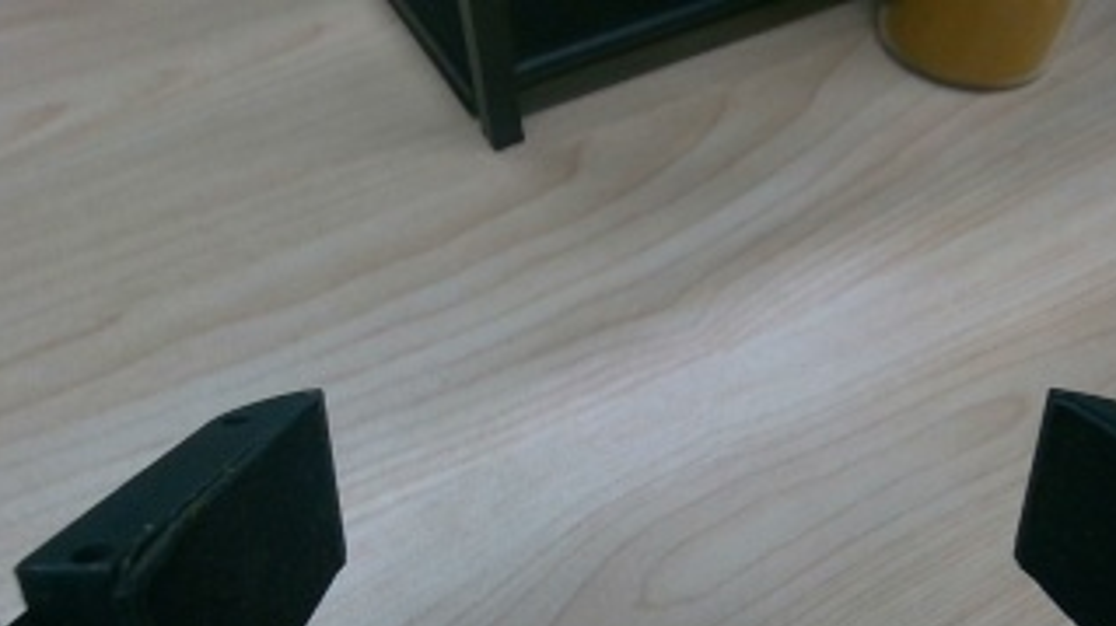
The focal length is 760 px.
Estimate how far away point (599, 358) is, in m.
0.154
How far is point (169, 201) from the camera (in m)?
0.177
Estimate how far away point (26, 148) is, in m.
0.187
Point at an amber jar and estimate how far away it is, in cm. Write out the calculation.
Pixel: (970, 43)
Opposite edges: (886, 45), (1054, 45)
Size in the image = 1054 - 886 = 168 px
True size ≈ 4.3 cm
Distance = focal length * true size / size in the image = 760 * 4.3 / 168 = 19.5 cm
